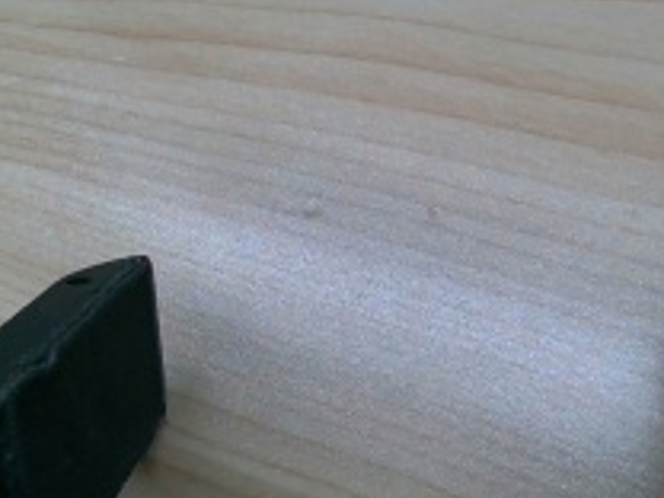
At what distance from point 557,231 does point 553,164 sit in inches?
0.52

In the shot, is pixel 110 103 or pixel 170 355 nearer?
pixel 170 355

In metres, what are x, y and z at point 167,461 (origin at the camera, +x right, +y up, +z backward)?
(-0.023, -0.030, -0.098)

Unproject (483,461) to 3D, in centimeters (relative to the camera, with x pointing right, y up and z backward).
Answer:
(2.1, -3.0, -9.4)

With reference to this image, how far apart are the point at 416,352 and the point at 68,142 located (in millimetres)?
72

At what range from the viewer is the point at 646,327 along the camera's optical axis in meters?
0.10

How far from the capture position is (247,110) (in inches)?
5.02

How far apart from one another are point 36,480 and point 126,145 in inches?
2.90

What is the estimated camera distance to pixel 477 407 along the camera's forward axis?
0.322 feet

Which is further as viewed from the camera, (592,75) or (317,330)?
(592,75)

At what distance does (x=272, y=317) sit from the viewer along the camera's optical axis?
0.11 metres

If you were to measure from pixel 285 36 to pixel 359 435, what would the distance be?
78 millimetres

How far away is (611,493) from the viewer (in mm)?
91

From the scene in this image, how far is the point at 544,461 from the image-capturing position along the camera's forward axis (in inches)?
3.69

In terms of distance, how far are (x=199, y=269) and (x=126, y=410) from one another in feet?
0.11

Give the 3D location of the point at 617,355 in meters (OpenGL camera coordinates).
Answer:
(0.043, -0.016, -0.100)

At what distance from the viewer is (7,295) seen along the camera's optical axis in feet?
0.37

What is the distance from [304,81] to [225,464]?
0.07m

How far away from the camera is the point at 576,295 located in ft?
0.34

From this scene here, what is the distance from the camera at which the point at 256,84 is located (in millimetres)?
130
